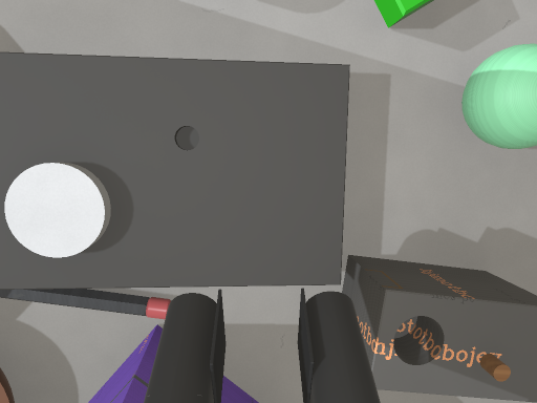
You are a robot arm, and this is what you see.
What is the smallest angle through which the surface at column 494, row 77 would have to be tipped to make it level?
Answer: 64°.
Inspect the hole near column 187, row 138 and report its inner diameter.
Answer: 1 centimetre.
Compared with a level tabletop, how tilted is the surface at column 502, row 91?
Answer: 50°.
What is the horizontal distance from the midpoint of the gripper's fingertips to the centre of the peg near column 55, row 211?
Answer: 8 centimetres.
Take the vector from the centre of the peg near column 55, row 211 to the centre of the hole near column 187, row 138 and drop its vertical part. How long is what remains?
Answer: 6 centimetres.
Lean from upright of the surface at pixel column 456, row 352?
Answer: 90°.
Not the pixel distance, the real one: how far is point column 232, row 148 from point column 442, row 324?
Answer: 11 centimetres.
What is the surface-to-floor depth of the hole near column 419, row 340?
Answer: 2 centimetres.
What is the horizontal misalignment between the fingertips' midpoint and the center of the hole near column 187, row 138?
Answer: 6 centimetres.
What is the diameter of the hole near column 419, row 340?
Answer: 2 centimetres.
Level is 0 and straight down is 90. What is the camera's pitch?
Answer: 81°.
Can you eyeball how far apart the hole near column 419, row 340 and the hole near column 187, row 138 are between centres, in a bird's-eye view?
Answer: 12 centimetres.
